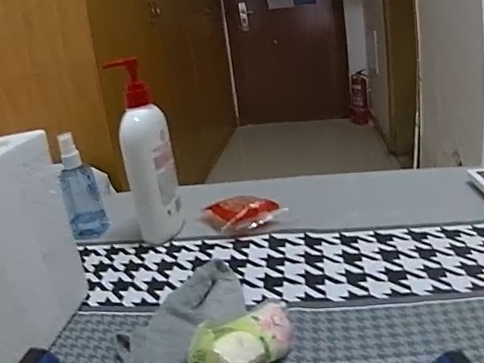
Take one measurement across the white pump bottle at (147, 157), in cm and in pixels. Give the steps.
Real size ≈ 19.9 cm
Edge pixels: (129, 58), (163, 242)
Size in pixels = √((163 - 129)² + (242 - 58)²) = 187 px
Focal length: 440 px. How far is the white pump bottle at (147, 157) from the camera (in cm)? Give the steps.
Distance from the camera = focal length · real size / size in pixels = 440 · 19.9 / 187 = 46.8 cm
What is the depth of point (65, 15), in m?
1.337
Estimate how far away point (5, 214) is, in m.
0.286
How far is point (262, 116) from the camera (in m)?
3.970
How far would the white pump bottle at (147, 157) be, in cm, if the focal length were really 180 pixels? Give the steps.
Distance from the camera = focal length · real size / size in pixels = 180 · 19.9 / 187 = 19.2 cm
